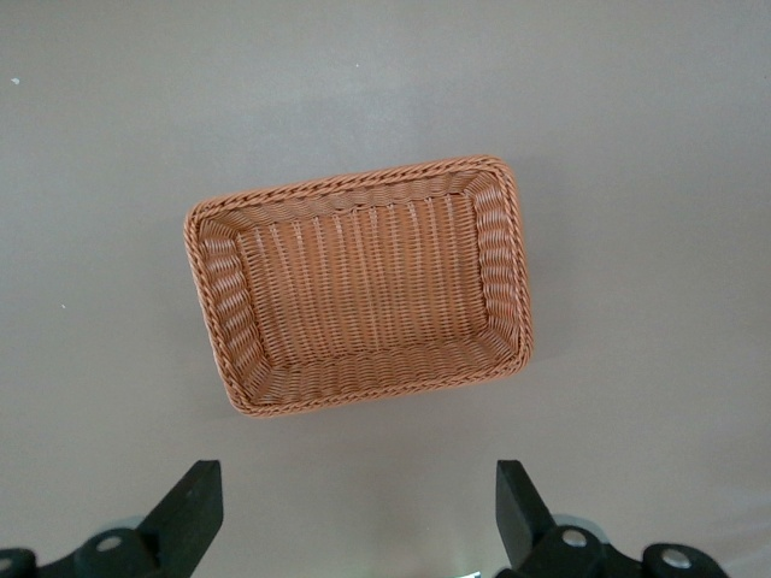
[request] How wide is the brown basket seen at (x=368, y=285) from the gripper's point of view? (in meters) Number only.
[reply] 0.242
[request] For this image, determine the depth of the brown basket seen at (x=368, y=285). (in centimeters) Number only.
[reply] 54.9
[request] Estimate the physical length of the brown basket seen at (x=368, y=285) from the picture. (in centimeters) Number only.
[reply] 34.1
